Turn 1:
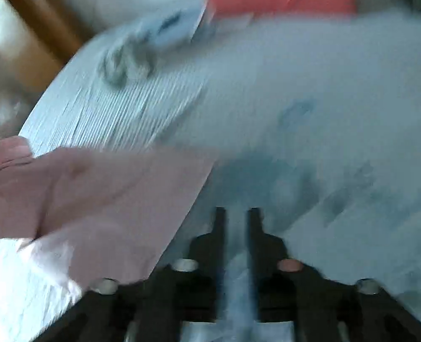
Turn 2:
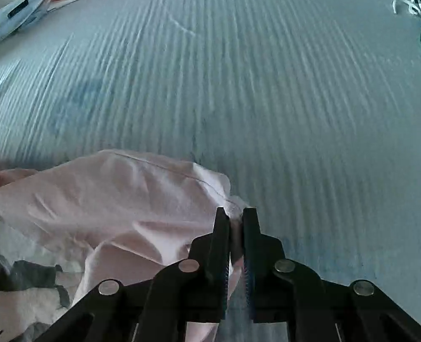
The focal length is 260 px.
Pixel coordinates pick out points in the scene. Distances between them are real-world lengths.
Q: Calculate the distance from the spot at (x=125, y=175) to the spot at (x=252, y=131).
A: Roughly 0.094 m.
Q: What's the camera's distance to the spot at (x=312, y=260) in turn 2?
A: Roughly 0.145 m.
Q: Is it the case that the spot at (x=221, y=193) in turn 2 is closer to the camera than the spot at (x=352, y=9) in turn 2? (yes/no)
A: Yes.
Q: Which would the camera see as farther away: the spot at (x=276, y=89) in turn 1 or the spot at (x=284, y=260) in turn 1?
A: The spot at (x=276, y=89) in turn 1.
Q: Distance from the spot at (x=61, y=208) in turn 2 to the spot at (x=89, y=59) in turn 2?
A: Roughly 0.171 m.
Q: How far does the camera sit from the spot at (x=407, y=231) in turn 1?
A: Roughly 0.175 m.
